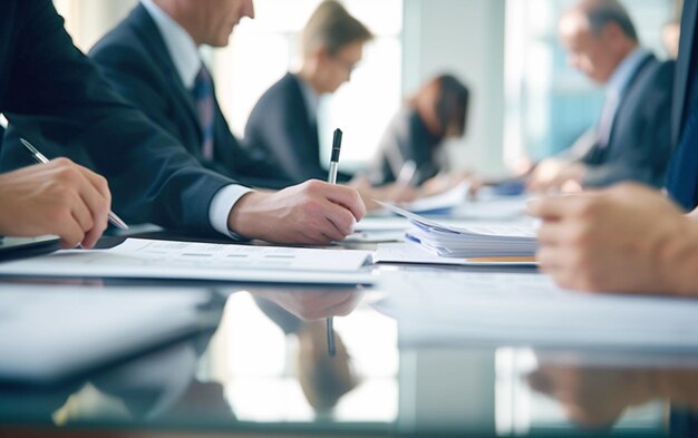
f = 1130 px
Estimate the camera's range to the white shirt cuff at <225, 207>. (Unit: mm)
1557
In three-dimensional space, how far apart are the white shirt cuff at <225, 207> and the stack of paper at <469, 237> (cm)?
37.4
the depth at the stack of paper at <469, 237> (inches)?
53.5
